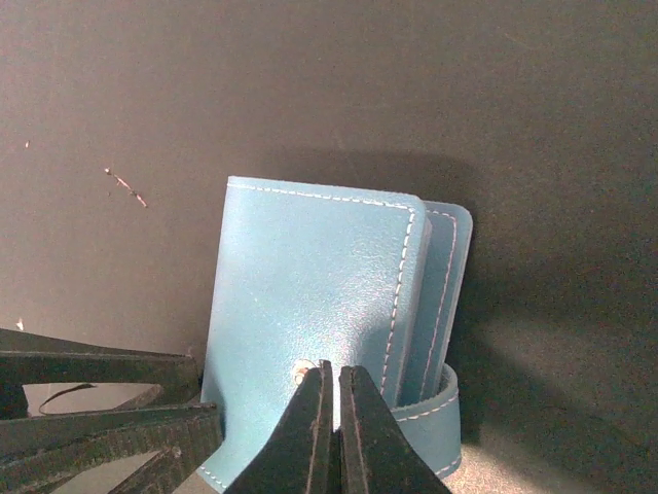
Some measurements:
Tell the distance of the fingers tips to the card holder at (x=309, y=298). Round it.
3 centimetres from the fingertips.

